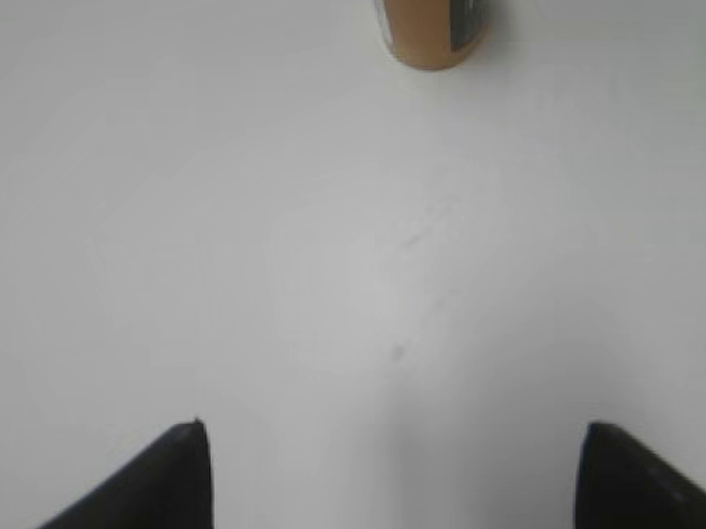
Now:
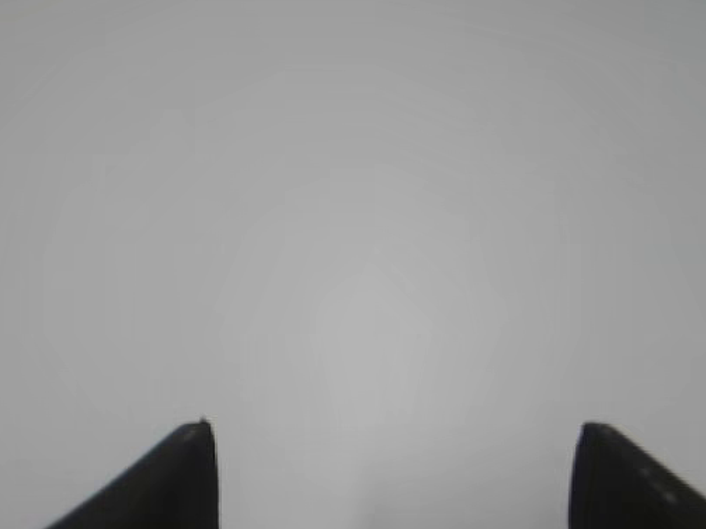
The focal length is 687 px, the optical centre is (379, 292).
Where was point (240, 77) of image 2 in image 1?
[142, 291]
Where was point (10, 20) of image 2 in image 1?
out of view
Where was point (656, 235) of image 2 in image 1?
hidden
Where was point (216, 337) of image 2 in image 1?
out of view
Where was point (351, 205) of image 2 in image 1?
[279, 439]
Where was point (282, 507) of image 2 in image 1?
out of view
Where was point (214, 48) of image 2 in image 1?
[107, 256]
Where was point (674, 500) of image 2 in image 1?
on the gripper
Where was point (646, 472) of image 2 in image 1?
on the gripper
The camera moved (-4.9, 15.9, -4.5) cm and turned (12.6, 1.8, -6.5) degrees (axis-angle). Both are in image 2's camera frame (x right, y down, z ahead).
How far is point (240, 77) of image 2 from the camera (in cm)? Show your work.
In image 1: (142, 291)
Lens distortion: small
With the camera's turn undone = (142, 291) rotated by (-12.6, -1.8, 6.5) degrees = (105, 416)
Parallax in y = 416 - 77 = 339 px
Pixels from centre = 416 - 292 = 124 px
Depth = (focal length · move down - pixels from centre · move ahead) / parallax = (687 · 15.9 - 124 · (-4.5)) / 339 = (10923.3 - (-558)) / 339 = 11481.3 / 339 = 33.9 cm
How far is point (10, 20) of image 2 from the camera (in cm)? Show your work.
In image 1: out of view, so can't triangulate
Estimated depth ≈ 35.8 cm
